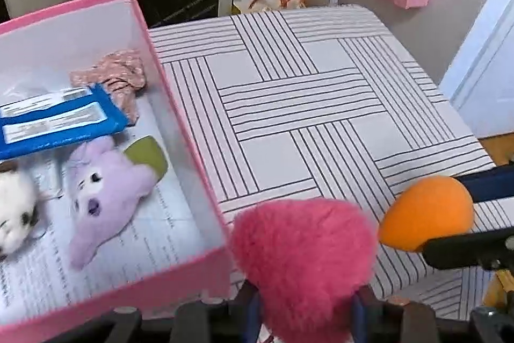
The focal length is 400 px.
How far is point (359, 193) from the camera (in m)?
0.396
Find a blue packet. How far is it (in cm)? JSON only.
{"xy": [76, 115], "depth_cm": 30.7}
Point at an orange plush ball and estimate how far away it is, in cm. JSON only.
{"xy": [437, 207], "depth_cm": 19.6}
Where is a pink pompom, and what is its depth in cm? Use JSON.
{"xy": [309, 253], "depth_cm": 14.1}
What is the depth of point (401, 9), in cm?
105.7
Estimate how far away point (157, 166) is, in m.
0.338
